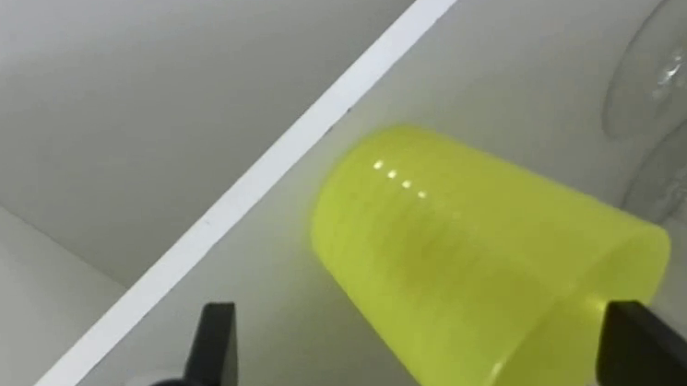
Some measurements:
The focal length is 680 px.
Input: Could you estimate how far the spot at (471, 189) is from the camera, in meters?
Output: 0.201 m
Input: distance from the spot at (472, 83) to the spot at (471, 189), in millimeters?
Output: 62 mm
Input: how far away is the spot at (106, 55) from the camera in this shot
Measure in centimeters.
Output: 42.9 cm
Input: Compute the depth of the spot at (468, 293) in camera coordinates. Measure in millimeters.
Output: 183 mm
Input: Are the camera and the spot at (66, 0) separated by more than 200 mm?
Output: Yes
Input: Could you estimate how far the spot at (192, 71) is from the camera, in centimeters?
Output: 47.1 cm
